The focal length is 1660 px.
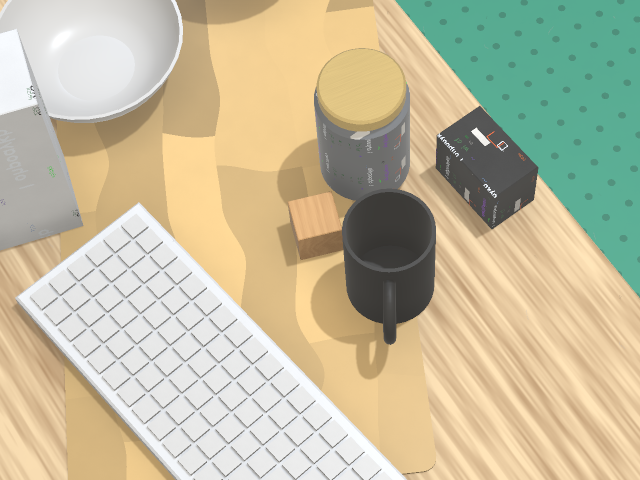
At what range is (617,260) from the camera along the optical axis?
2103 mm

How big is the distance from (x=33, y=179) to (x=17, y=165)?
0.027 meters

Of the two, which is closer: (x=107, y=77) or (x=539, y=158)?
(x=107, y=77)

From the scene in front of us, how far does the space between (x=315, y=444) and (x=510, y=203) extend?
10.17 inches

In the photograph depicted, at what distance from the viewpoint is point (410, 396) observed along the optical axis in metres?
1.314

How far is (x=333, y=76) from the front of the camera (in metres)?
1.302

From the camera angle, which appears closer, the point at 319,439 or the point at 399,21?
the point at 319,439

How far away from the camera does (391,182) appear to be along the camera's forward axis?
137.4cm

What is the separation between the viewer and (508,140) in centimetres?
135.3

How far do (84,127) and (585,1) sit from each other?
3.418 feet

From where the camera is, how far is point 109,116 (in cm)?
138.9

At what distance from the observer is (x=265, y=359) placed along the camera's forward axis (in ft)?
4.318

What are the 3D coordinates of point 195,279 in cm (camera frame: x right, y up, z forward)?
(-10.1, -3.2, 135.1)

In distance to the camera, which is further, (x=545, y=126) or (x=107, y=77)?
(x=545, y=126)

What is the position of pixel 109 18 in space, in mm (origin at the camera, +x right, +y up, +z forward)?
(-187, 197, 1481)

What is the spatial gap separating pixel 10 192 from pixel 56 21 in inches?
8.77

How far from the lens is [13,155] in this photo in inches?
50.13
